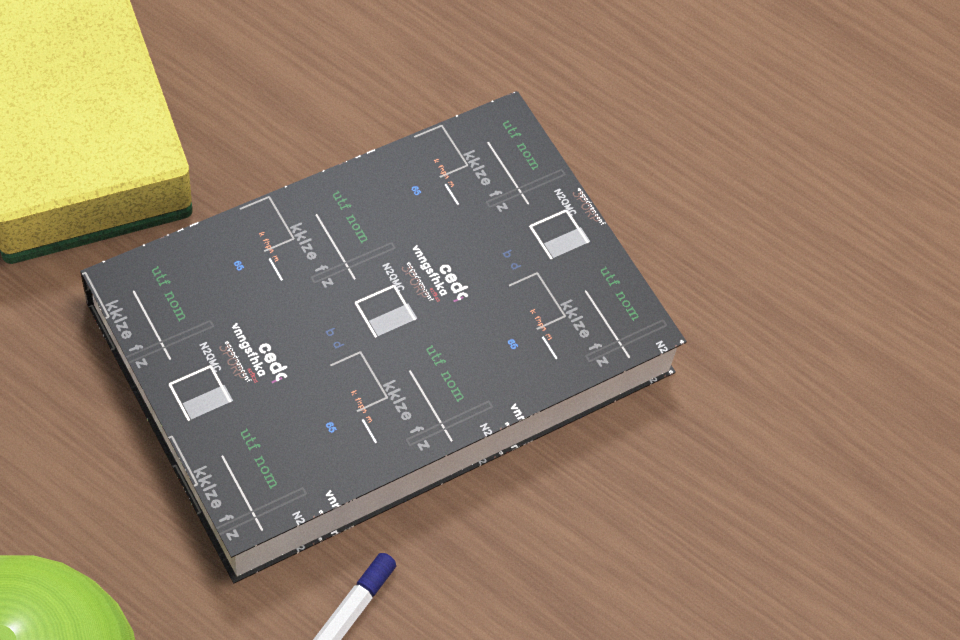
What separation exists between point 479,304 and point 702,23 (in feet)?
0.579

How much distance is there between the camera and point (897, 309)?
717 mm

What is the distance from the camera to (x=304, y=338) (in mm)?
664

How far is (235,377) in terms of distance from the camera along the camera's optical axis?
0.654 m

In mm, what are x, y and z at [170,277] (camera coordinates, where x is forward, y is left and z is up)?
(671, 108, 15)

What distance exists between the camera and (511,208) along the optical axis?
69.6cm

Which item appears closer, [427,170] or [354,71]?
[427,170]

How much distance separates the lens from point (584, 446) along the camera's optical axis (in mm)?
679

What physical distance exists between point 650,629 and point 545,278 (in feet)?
0.423

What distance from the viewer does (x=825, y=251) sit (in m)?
0.727

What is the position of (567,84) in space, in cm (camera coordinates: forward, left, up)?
(75.5, -3.4, 9.3)

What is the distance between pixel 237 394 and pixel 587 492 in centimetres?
12.6

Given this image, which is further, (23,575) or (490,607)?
(490,607)

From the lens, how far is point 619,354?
0.671 metres

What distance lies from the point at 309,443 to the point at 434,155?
0.125 m

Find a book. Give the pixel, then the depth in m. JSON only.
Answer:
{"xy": [378, 330], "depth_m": 0.667}

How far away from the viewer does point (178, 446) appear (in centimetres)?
64.0

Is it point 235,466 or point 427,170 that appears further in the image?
point 427,170
